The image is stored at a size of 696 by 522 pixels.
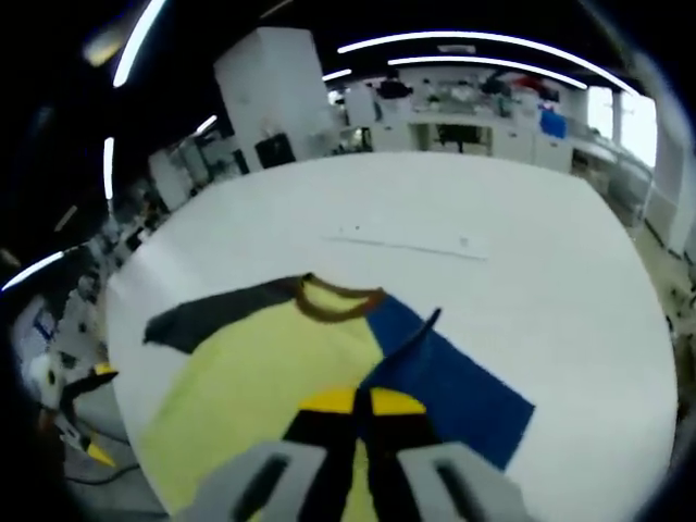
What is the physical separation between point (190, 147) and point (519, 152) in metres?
6.458

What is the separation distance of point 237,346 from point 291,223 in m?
0.336

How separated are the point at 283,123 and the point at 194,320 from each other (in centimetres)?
261.6

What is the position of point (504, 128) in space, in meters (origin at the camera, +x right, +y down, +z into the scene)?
(1.280, -1.339, 1.341)

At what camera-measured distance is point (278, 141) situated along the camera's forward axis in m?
2.113

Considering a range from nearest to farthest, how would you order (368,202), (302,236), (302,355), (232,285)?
(302,355) → (232,285) → (302,236) → (368,202)

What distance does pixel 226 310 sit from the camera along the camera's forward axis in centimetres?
34.8

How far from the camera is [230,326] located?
1.033ft

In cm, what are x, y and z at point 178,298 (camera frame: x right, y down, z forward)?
(-42.5, 3.9, 42.3)

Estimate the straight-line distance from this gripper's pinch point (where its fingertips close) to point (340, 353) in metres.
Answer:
0.130

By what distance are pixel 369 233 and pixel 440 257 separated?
0.480 feet

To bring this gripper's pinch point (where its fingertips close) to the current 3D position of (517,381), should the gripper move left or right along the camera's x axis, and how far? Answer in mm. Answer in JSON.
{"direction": "right", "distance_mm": 157}

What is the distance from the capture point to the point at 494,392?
0.180m

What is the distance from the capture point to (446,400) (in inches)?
7.24

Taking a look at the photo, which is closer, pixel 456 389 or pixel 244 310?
pixel 456 389

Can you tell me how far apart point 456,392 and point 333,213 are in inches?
17.63

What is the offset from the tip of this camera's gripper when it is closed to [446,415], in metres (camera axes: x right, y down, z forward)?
(0.071, 0.068, 0.045)

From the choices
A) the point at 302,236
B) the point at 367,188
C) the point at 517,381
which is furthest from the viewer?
the point at 367,188

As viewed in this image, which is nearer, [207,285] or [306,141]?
[207,285]

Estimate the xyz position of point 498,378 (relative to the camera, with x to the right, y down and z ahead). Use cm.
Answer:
(14.7, 10.0, 18.8)

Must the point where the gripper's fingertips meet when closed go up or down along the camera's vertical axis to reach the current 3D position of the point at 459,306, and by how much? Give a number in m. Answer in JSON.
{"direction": "up", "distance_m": 0.025}

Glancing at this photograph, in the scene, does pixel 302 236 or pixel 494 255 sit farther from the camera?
pixel 302 236

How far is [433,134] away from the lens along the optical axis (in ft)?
7.810

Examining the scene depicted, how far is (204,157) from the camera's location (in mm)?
4144

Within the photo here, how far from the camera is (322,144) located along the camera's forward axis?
98.82 inches

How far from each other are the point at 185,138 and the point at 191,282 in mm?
6094

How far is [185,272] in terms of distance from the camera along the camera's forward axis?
19.86 inches
